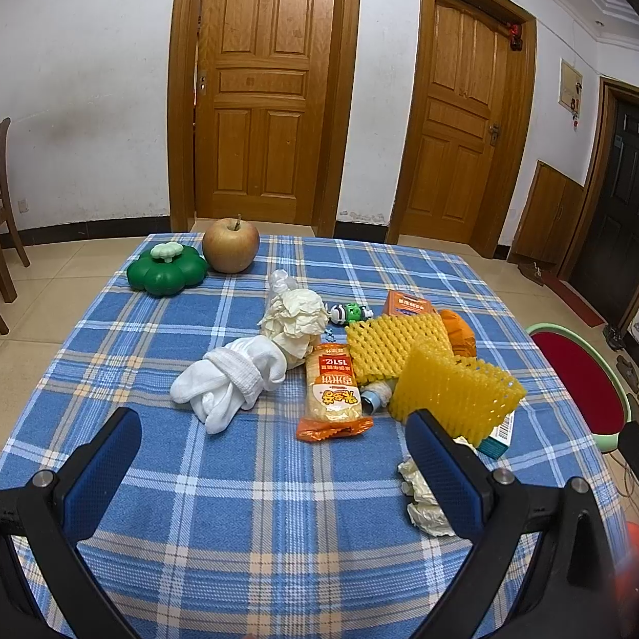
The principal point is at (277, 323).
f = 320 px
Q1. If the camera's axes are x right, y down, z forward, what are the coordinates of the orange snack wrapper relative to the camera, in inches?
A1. (1.6, 2.0, 8.5)

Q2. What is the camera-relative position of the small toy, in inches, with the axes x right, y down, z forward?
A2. (2.9, -0.2, 12.0)

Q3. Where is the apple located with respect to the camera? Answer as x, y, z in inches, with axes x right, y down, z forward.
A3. (-2.0, -3.4, 13.8)

